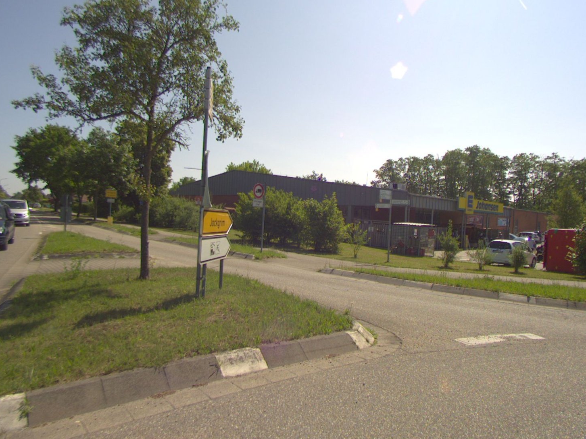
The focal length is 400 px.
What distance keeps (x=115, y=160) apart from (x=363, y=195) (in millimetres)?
23071

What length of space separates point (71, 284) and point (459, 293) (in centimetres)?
838

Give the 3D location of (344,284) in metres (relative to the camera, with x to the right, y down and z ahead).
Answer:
(1.28, 1.55, 9.92)

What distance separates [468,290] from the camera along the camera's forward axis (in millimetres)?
9913

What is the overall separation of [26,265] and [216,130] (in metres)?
6.22

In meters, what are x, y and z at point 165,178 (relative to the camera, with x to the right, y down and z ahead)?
(-14.50, -4.52, 45.77)

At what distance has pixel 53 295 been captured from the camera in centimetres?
605

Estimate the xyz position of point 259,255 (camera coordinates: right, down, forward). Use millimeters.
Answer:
(-1283, 1347, 15511)

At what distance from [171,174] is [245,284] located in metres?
41.5

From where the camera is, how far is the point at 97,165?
36.2 metres

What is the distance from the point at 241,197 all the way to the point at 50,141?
49073mm

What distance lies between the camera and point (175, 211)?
3901 centimetres

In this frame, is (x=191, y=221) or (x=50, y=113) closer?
(x=50, y=113)

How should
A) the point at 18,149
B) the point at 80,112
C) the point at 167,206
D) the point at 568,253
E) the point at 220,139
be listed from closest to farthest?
the point at 80,112
the point at 220,139
the point at 568,253
the point at 167,206
the point at 18,149

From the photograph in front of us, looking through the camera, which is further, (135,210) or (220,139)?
(135,210)

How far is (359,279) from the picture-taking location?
1127 centimetres

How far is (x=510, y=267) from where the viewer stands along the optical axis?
763 inches

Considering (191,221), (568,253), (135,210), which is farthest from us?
(135,210)

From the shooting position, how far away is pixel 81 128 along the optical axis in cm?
710

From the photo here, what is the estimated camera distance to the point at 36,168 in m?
61.5

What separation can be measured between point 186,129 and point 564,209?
3191 centimetres

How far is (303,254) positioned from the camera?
62.2 feet

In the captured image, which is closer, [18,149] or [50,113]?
[50,113]
